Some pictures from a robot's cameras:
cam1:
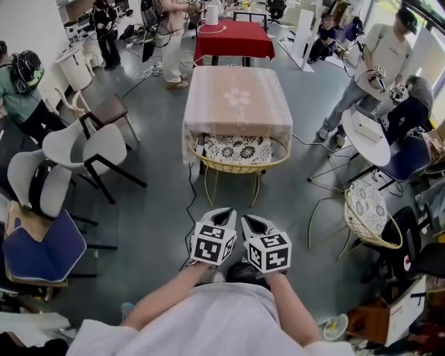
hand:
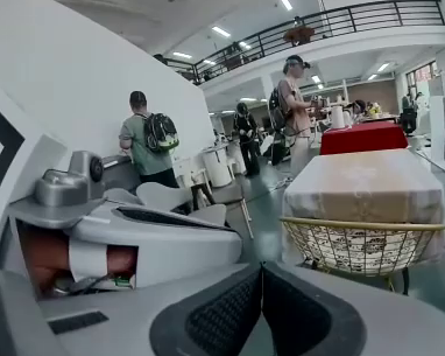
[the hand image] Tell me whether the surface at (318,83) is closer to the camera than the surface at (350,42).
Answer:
no
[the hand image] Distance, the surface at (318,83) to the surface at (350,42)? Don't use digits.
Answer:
one hundred seventy-one centimetres
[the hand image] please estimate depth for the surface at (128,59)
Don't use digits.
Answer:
two hundred eighteen centimetres
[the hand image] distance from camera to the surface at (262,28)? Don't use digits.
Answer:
three hundred ninety-three centimetres
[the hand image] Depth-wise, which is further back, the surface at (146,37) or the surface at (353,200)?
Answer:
the surface at (146,37)
